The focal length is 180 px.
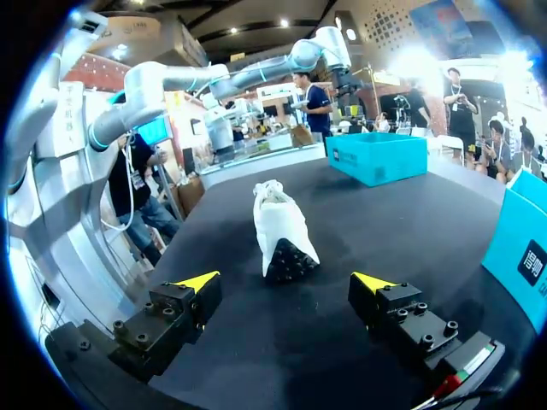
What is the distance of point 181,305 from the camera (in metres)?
0.064

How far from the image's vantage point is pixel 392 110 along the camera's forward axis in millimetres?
4727

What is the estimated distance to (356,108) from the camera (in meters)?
0.526

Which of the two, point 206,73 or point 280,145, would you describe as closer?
point 206,73

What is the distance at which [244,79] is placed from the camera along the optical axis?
59.6 cm

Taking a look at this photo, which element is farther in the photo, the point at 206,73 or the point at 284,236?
the point at 206,73

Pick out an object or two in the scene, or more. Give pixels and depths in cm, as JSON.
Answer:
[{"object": "shoe", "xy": [281, 231], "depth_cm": 23.4}]

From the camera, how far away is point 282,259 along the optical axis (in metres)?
0.244

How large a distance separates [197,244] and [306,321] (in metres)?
0.343

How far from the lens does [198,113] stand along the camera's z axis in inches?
202.31

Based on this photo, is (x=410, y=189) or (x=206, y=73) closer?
(x=410, y=189)

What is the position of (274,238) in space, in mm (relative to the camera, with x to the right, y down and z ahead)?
(-14, 38, 237)

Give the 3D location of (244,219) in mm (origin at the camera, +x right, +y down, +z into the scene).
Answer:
(-119, 25, 505)

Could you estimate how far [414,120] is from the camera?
13.316 ft

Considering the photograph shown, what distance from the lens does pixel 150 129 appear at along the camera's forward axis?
106.6 centimetres

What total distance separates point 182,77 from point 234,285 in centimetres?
64.2

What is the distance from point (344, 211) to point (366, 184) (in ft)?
0.614

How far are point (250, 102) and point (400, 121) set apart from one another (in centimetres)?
549.9
